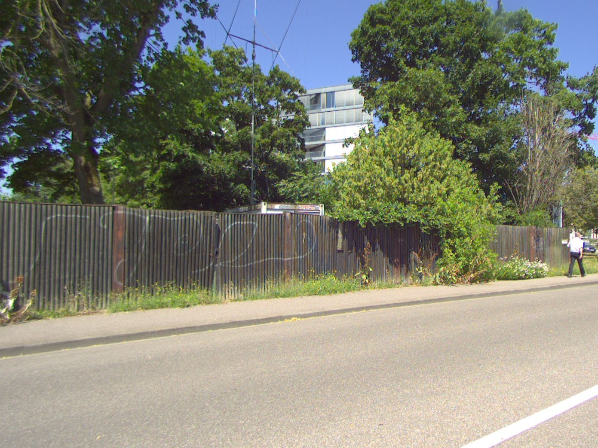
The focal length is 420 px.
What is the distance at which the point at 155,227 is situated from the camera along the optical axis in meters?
9.45

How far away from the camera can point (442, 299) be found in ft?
33.6

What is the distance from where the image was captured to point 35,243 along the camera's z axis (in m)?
8.40

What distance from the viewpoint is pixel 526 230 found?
17.4m

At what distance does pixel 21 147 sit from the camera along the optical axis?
17.8 metres

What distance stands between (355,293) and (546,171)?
572 inches

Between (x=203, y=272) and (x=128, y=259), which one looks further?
(x=203, y=272)

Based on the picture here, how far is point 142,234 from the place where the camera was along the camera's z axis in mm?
9337

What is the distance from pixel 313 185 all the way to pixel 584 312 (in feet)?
62.7

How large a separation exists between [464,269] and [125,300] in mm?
9716

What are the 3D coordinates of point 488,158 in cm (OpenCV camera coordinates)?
(1001, -335, 2154)

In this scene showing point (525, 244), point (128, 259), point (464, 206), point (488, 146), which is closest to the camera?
point (128, 259)

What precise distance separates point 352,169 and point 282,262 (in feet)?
33.6

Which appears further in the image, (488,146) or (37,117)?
(488,146)

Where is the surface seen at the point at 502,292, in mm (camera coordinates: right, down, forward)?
(5677, 1844, 11287)

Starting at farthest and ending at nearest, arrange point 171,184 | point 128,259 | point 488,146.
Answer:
point 171,184
point 488,146
point 128,259

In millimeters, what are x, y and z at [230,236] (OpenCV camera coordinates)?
(-1624, 281, 10409)

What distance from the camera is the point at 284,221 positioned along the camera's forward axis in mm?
11102

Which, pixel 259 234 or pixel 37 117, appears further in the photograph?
pixel 37 117

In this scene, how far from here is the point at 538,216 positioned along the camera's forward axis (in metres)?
18.8

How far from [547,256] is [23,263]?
62.4 feet

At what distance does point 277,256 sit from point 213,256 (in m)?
1.70

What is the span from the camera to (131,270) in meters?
9.30
